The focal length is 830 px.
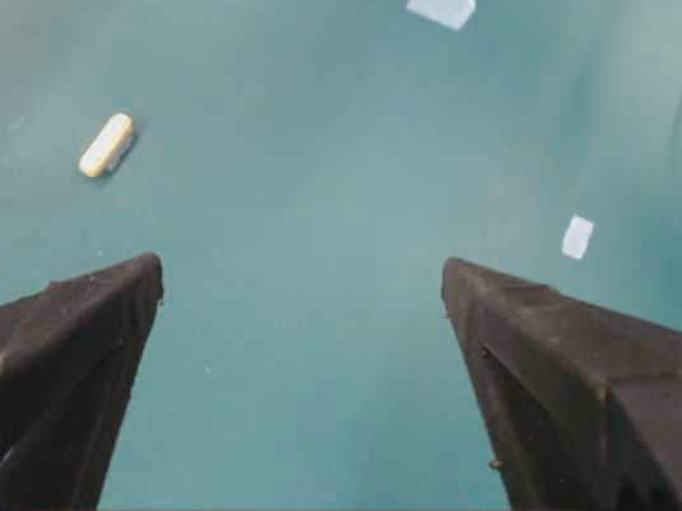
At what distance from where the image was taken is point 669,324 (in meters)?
0.347

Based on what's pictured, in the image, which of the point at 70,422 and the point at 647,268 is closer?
the point at 70,422

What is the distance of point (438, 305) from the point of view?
318 mm

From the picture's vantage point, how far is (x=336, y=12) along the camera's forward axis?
33.6cm

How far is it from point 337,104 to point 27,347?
241 mm

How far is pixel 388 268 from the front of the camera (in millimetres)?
315

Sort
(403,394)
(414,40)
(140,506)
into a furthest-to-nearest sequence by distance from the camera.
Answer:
(414,40) → (403,394) → (140,506)

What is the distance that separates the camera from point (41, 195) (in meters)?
0.284

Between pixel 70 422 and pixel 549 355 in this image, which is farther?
pixel 70 422

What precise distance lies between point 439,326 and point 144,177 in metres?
0.123

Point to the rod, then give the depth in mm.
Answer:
[107,144], 288 mm

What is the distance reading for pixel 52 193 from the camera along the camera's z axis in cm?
28.5

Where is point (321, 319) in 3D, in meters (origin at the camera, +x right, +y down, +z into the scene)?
(-0.007, 0.024, 0.303)

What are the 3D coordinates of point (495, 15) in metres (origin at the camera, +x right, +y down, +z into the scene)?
(0.067, -0.104, 0.359)

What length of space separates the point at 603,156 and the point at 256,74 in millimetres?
153

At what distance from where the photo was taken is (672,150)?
0.369m

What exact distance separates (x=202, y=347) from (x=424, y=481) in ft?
0.305

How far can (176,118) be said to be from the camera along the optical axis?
30.5cm
